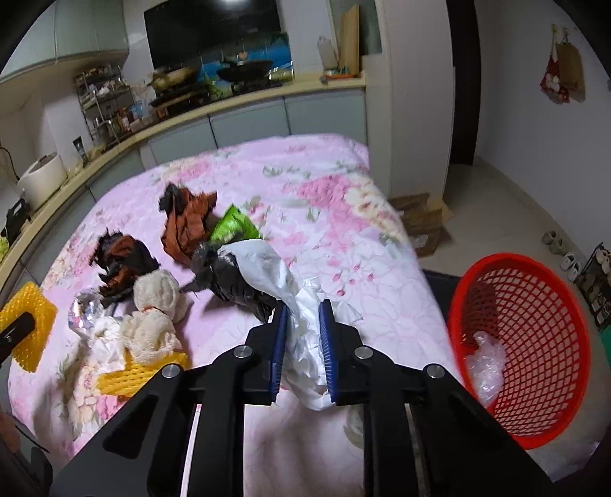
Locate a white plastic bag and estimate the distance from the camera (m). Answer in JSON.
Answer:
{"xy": [302, 344], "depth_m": 0.110}

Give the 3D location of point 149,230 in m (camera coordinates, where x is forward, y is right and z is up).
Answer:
(0.294, -0.228, 0.031)

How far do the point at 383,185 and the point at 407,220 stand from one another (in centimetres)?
22.0

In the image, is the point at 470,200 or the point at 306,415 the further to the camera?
the point at 470,200

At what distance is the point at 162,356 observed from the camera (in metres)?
0.125

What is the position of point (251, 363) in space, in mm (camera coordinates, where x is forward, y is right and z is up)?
(73, -18, -39)

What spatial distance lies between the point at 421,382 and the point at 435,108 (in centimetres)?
102.5

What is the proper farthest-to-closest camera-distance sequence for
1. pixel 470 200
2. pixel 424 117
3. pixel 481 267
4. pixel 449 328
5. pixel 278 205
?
pixel 470 200
pixel 424 117
pixel 278 205
pixel 481 267
pixel 449 328

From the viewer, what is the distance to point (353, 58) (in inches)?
31.46

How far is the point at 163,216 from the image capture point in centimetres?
31.4

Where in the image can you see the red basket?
[535, 367]

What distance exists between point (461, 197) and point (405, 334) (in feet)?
5.528

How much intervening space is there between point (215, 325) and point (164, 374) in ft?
0.365

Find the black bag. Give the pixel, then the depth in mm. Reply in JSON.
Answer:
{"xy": [229, 283], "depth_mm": 156}

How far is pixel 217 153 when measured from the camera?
469 mm

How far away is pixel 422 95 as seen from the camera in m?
0.678

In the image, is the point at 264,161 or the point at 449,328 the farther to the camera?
the point at 264,161

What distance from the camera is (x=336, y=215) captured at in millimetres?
240

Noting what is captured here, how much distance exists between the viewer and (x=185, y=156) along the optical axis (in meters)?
1.021

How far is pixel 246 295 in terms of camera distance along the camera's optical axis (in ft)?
0.502
